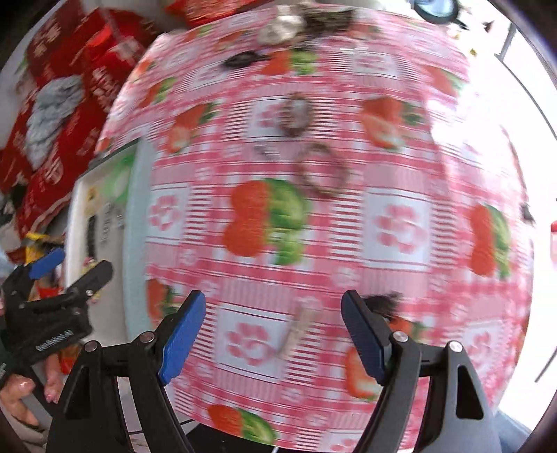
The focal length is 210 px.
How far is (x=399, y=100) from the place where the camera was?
188 mm

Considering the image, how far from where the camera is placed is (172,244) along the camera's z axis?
224 mm

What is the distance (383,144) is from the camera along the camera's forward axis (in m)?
0.186

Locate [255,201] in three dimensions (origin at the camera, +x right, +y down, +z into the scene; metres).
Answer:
(-0.017, -0.036, 0.208)

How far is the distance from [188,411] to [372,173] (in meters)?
0.343

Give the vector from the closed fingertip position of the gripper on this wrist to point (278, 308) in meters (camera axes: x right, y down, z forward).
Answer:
(0.004, 0.027, 0.057)

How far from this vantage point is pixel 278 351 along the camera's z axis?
0.179 m

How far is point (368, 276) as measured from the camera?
0.562ft

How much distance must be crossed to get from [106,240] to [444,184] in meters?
0.438

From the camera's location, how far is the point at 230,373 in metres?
0.186

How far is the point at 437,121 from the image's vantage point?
0.173 metres

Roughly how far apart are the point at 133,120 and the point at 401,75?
0.461 m

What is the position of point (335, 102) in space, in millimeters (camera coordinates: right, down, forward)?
(74, -158, 207)

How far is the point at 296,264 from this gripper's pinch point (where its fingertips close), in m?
0.064

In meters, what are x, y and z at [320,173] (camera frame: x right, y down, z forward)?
(0.046, -0.063, 0.197)

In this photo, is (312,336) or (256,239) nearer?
(312,336)

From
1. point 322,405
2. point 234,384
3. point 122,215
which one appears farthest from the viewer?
point 122,215

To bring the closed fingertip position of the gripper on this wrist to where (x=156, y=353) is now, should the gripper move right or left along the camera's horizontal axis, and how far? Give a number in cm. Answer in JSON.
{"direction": "left", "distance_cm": 4.5}

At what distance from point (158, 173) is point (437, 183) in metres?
0.335

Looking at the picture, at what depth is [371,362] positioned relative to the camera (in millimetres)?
67

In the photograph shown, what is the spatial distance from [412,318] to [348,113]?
0.730 ft

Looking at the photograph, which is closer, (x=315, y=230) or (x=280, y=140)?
(x=315, y=230)

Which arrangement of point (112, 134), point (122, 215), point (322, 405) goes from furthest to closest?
point (112, 134) > point (122, 215) > point (322, 405)

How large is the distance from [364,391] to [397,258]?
130 millimetres

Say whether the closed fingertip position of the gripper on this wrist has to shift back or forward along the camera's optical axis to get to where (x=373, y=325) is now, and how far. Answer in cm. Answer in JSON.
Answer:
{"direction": "back", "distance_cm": 5.3}

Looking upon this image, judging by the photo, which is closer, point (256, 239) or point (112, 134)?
point (256, 239)

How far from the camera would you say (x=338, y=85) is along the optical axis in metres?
0.211
